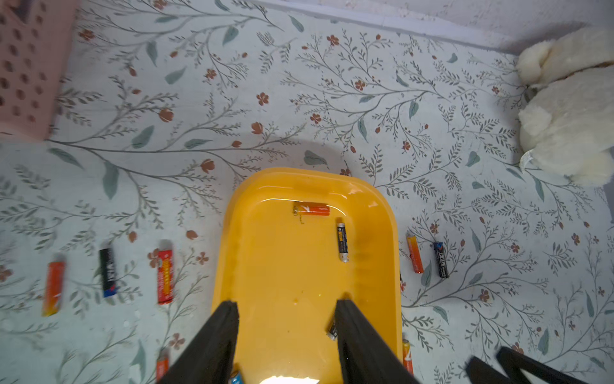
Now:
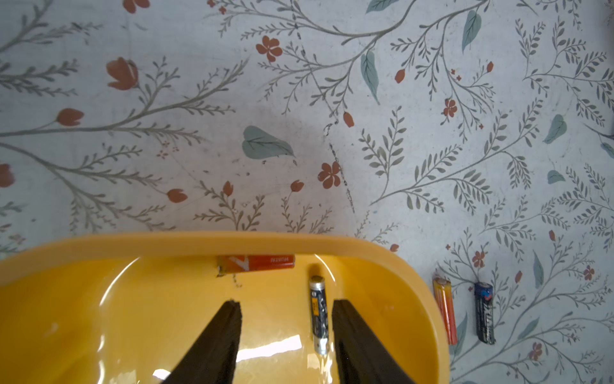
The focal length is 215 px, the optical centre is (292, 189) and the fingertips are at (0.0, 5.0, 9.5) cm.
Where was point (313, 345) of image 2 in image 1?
[339, 257]
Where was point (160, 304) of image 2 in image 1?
[270, 223]
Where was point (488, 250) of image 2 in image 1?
[439, 224]
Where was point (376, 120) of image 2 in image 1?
[367, 150]
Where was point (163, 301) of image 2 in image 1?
[271, 222]
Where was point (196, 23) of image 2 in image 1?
[286, 108]
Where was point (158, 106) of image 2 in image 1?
[269, 140]
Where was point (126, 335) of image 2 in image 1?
[256, 234]
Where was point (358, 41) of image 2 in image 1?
[356, 115]
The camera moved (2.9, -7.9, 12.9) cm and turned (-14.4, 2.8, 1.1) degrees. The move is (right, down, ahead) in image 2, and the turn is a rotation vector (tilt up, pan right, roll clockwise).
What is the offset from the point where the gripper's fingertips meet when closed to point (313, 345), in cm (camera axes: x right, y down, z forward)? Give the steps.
In image 1: (339, 257)
Lens distortion: small
With the camera's turn undone = (339, 257) rotated by (14.4, -2.8, -1.1) degrees = (327, 200)
Parallax in y = 200 - 345 = -145 px
Pixels from centre = 200 - 189 = 11 px
Depth = (focal length * move down - pixels from centre * move ahead) / parallax = (215 * (-7.9) - 11 * 12.9) / (-145) = (-1698.5 - 141.9) / (-145) = -1840.4 / (-145) = 12.7 cm
Right of the camera ≈ 1.2 cm
Down from the camera ≈ 8.6 cm
From the fingertips = (right, down, depth) - fingertips = (1.2, 8.6, 12.7) - (0.0, 5.0, 9.5) = (1.2, 3.6, 3.2) cm
Is that point where the fingertips would close? no
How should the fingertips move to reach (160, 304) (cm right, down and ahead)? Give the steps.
In image 1: (270, 223)
Lens distortion: small
With the camera's turn undone = (270, 223) rotated by (14.4, -2.8, -1.1) degrees = (260, 169)
Parallax in y = 169 - 304 = -135 px
Pixels from centre = 169 - 189 = -20 px
Depth = (focal length * move down - pixels from centre * move ahead) / parallax = (215 * (-7.9) - (-20) * 12.9) / (-135) = (-1698.5 - (-258)) / (-135) = -1440.5 / (-135) = 10.7 cm
Right of the camera ≈ -6.6 cm
Down from the camera ≈ 5.3 cm
From the fingertips = (right, down, depth) - fingertips = (-6.6, 5.3, 10.7) - (0.0, 5.0, 9.5) = (-6.6, 0.3, 1.2) cm
Is that point where the fingertips would close? no
